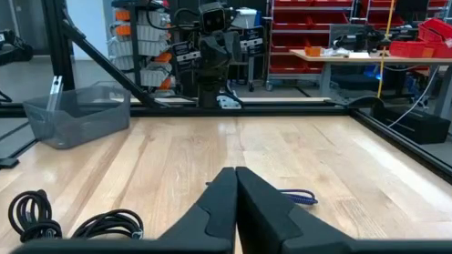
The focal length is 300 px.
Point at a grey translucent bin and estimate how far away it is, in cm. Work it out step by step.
Position in the image: (72, 118)
Opposite edges: (32, 127), (130, 104)
Apparent size = √((130 − 32)² + (127 − 104)²) = 101 px
Real size ≈ 19.9 cm
Distance from the camera = focal length × real size / apparent size = 300 × 19.9 / 101 = 59.1 cm
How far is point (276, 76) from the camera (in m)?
3.873
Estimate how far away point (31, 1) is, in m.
4.683
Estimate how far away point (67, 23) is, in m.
0.678
